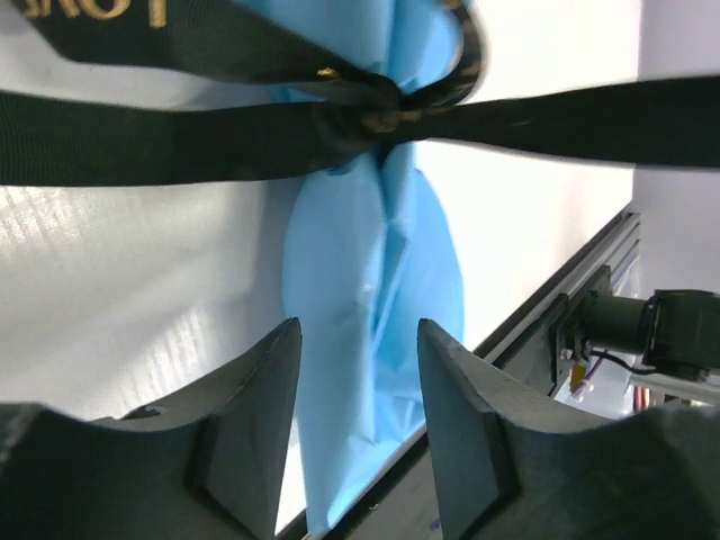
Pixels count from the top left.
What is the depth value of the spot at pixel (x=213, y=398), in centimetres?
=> 8.1 cm or so.
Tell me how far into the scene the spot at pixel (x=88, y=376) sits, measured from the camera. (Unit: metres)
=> I'd estimate 0.135 m.
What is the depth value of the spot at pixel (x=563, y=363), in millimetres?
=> Close to 467 mm.
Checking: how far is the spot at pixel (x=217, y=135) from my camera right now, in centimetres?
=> I'd estimate 14.5 cm.
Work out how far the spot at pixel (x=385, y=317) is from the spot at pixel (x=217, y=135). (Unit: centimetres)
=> Just about 8.8 cm.
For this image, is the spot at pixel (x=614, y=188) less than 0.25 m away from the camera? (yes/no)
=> no
